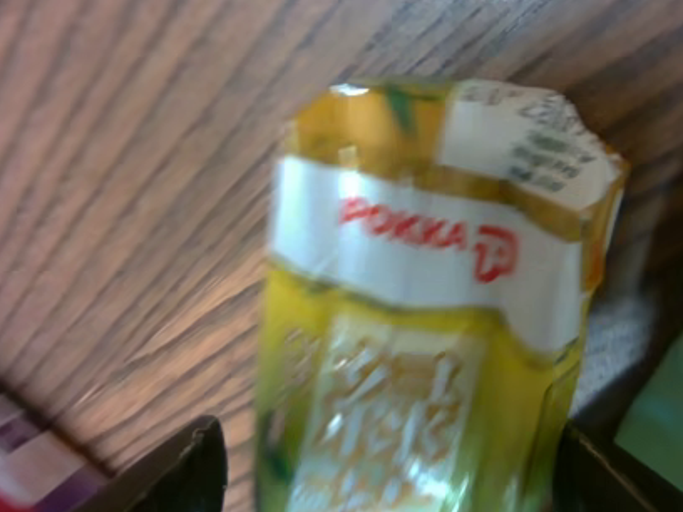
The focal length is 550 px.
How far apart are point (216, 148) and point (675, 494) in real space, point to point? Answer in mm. 108 mm
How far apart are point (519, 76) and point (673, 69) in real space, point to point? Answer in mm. 27 mm
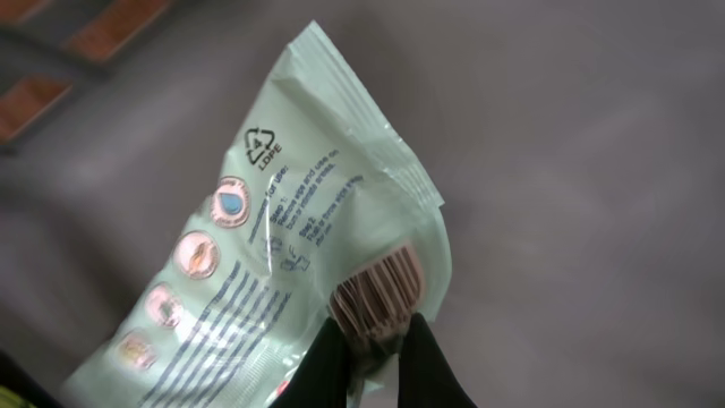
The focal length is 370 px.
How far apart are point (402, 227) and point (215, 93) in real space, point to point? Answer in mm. 71 mm
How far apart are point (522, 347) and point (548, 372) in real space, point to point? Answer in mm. 13 mm
